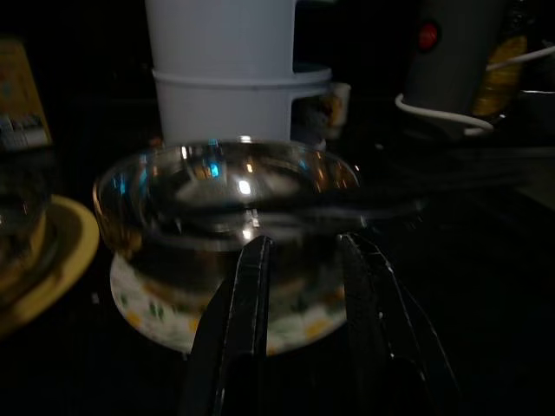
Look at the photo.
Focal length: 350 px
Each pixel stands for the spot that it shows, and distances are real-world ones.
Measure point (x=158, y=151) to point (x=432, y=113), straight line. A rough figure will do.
roughly 0.44 m
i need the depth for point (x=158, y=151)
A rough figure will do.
It's about 0.28 m away.
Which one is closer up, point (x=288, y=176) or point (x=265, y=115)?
Point (x=288, y=176) sits closer.
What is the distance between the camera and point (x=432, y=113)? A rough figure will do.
0.54 m from the camera.
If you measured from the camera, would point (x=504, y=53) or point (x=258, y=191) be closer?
The nearer one is point (x=258, y=191).
